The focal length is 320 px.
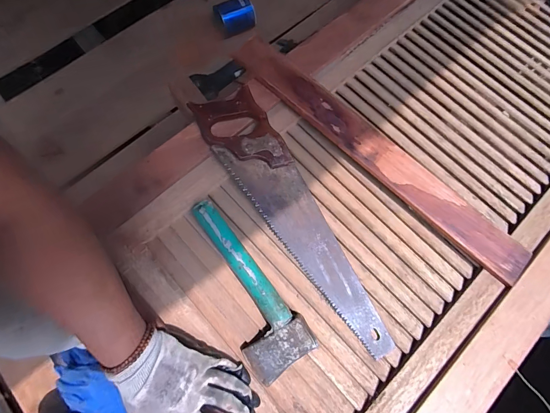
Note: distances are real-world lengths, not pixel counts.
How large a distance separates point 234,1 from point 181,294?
1.11 metres

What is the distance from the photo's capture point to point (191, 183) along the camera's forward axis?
52.0cm

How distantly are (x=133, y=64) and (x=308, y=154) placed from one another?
0.98m

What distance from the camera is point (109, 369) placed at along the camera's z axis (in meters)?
0.35

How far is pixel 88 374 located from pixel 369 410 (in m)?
0.71

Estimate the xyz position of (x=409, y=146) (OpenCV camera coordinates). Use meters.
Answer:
(0.238, -0.106, 0.573)

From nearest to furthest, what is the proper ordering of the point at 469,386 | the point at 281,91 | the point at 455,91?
the point at 469,386 < the point at 281,91 < the point at 455,91

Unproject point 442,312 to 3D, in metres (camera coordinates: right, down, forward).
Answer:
(0.247, 0.155, 0.477)

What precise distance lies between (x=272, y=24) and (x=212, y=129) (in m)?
0.96

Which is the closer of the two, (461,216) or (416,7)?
(461,216)

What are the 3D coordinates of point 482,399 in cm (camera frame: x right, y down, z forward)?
(27.1, 25.3, 42.5)

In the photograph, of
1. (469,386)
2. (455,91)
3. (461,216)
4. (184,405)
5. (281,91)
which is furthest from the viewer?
(455,91)

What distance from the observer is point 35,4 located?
1237mm

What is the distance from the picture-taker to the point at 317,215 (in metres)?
0.51

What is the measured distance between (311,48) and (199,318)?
0.50 meters

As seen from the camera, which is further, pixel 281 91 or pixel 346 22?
pixel 346 22

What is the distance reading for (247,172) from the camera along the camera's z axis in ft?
1.68

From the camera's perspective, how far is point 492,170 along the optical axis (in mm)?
564

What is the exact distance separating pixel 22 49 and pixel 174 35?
55.1cm

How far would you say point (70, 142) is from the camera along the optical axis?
1.08 metres

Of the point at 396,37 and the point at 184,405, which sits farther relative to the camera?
the point at 396,37

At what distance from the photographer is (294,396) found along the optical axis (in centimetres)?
44.0

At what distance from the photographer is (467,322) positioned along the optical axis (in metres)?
0.47
